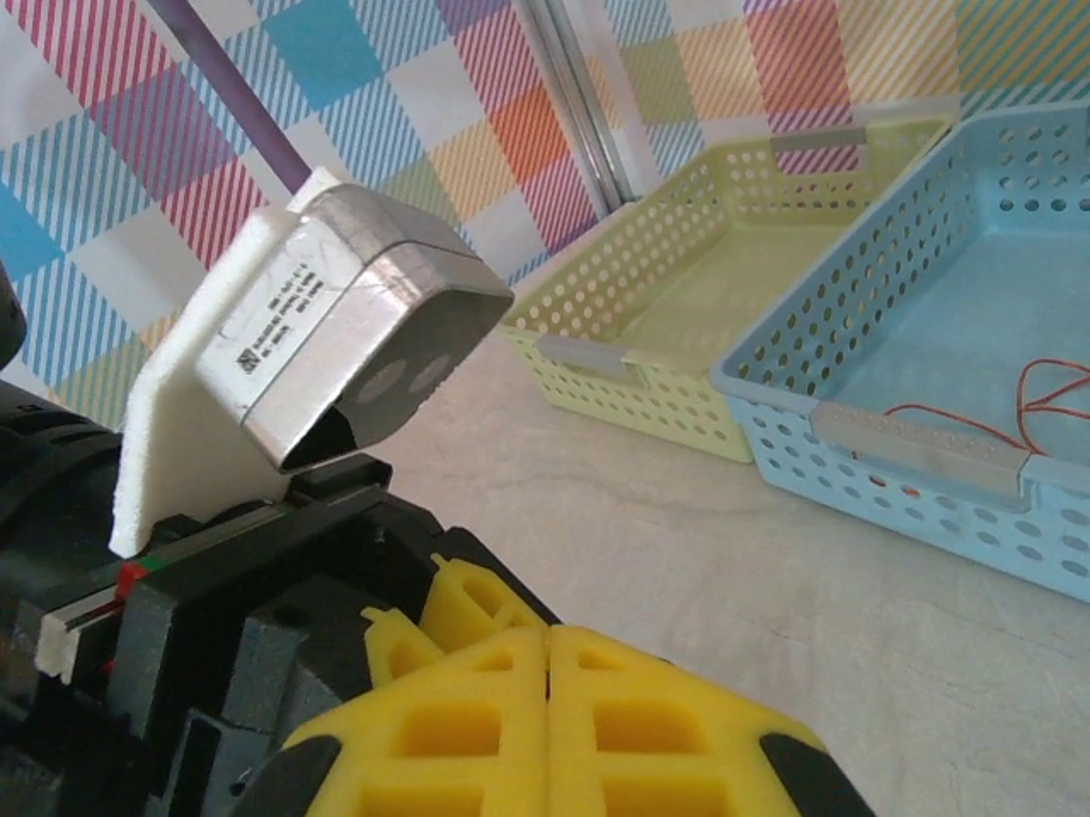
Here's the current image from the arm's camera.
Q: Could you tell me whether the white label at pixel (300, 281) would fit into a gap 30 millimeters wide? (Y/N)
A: Y
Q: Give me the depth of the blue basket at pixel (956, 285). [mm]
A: 432
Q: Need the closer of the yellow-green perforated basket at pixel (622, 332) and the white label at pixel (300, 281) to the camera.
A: white label
